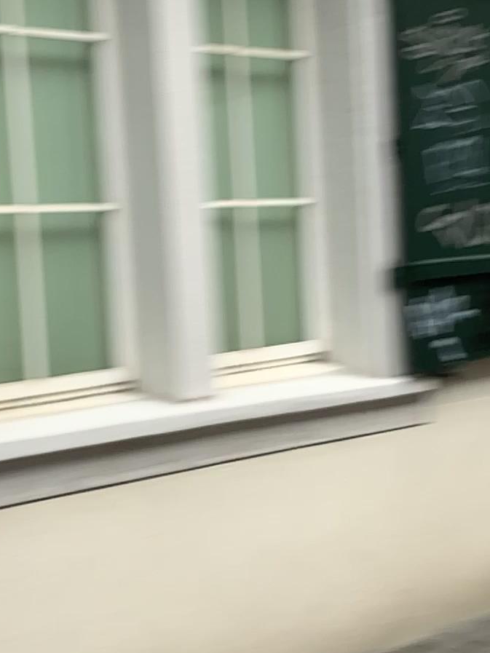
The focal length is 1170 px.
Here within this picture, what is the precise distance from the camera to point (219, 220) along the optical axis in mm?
3939

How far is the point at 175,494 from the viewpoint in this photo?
3.33 m

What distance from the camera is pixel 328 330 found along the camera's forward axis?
4.03 meters

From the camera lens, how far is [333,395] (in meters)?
3.75

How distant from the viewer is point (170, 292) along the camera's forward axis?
3.36 m

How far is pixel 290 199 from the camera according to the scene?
4.03 m

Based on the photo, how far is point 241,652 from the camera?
348 centimetres

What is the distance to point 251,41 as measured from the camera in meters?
3.92

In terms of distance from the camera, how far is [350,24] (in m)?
3.83

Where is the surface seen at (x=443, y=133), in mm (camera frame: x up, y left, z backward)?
(650, -668, -3919)
